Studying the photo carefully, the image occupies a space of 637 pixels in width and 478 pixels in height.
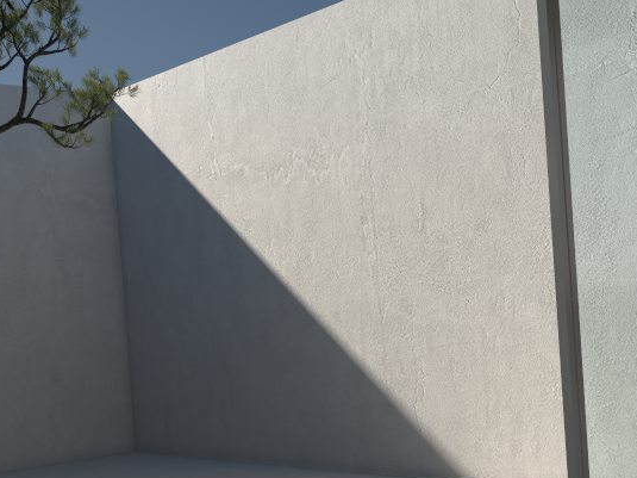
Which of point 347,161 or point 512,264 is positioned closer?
point 512,264

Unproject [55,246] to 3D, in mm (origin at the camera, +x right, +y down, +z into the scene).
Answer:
(-1940, 55, 7785)

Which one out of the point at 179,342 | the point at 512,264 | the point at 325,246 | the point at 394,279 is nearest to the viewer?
the point at 512,264

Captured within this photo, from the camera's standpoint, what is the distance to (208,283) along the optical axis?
7286 millimetres

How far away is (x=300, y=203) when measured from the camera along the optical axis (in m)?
6.55

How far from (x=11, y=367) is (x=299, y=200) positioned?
99.5 inches

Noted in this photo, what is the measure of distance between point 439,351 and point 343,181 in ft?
3.97

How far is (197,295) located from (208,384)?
2.08 feet

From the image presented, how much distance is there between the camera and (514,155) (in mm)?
5333

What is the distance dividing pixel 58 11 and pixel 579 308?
90.4 inches

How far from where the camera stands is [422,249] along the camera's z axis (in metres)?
5.80

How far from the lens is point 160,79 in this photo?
25.2 ft

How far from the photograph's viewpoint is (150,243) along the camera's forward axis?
782cm

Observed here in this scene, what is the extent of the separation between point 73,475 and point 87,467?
32 centimetres

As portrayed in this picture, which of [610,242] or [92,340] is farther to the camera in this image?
[92,340]

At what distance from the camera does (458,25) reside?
18.4ft

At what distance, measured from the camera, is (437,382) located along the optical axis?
572cm

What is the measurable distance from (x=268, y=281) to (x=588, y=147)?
4.76 metres

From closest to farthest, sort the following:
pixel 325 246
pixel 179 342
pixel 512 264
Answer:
1. pixel 512 264
2. pixel 325 246
3. pixel 179 342

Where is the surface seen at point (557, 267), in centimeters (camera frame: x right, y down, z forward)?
(46, 6, 204)

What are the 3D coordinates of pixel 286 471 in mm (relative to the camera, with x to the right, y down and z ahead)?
(-199, 1435, 6417)

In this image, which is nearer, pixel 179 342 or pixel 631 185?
pixel 631 185

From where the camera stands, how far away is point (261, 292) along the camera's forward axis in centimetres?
686
